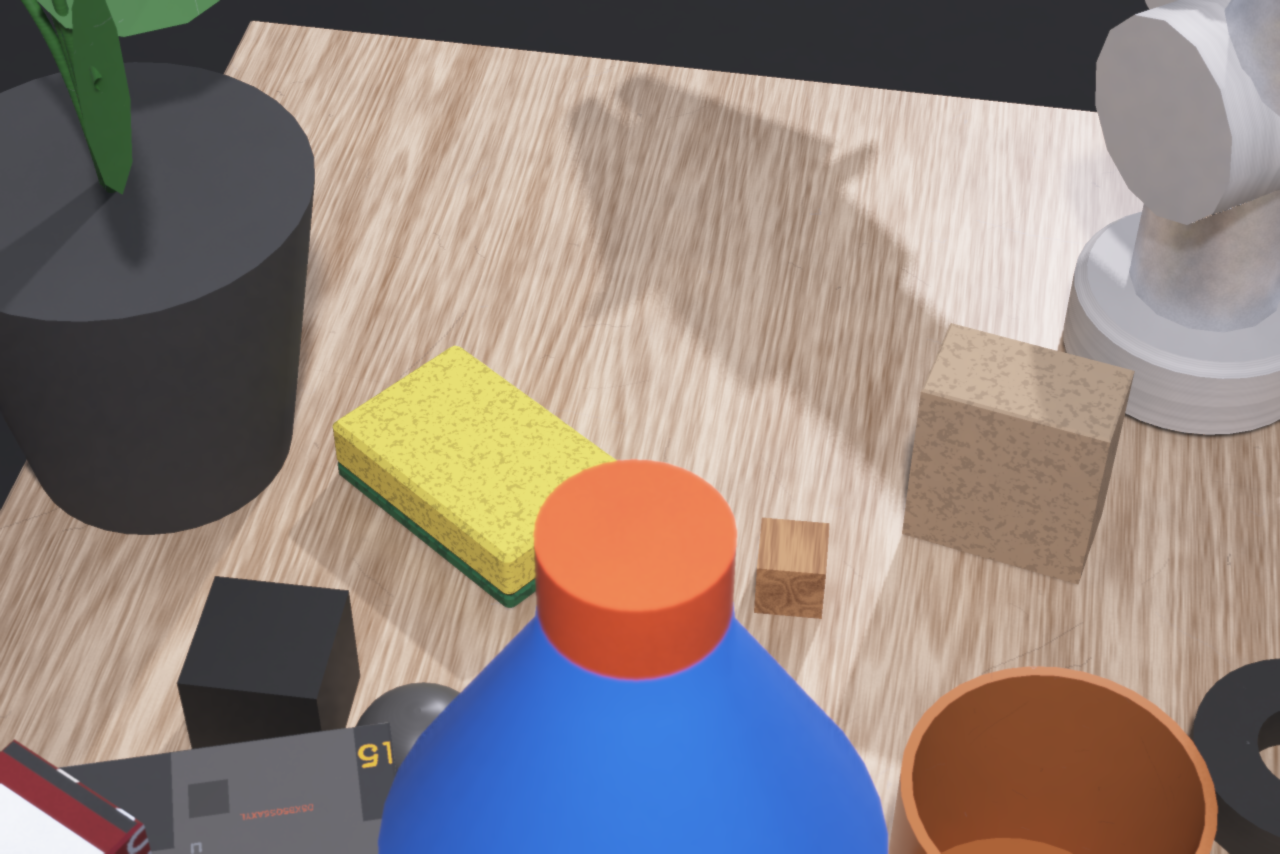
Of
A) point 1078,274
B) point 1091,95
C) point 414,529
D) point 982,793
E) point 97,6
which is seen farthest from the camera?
point 1091,95

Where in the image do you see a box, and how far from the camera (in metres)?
(1014,451), 0.699 metres

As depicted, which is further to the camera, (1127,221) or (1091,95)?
(1091,95)

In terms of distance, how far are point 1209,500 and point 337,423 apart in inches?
11.70

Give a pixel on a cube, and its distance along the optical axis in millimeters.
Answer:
(791, 568), 705 millimeters

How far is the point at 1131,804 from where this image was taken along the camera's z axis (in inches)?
24.38

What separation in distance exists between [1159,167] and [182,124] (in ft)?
1.037

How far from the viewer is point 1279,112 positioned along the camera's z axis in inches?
27.00

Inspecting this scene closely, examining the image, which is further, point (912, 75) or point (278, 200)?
point (912, 75)

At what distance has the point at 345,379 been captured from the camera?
0.796 m

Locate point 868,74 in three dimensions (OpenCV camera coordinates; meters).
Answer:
(0.256, -0.395, 2.491)

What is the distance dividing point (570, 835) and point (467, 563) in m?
0.385

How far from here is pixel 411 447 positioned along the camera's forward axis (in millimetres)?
737

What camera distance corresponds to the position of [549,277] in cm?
83.6

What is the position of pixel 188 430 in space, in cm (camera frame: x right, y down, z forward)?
(-14.3, 0.1, 70.2)

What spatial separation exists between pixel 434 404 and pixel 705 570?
0.437 metres

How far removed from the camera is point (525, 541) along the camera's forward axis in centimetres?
70.8

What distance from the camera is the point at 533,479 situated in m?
0.727

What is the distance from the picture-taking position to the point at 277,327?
700 millimetres
